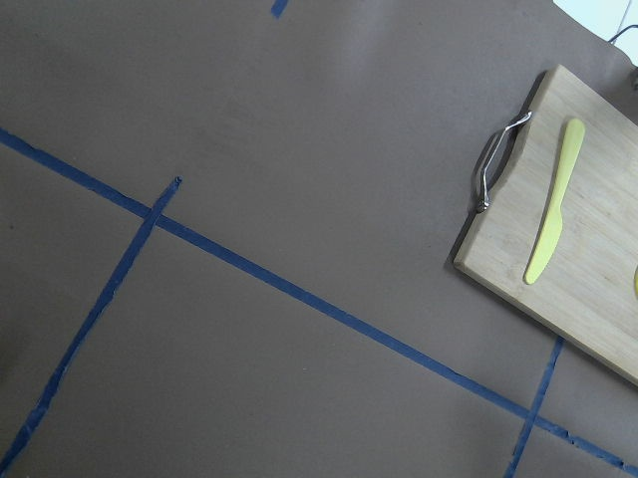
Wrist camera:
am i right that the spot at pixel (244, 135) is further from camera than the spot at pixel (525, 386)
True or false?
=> False
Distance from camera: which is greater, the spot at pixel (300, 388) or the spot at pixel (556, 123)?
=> The spot at pixel (556, 123)
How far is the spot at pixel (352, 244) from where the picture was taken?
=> 41.3 cm
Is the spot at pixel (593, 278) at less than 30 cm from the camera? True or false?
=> False
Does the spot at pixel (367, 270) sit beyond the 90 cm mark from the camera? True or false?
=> False
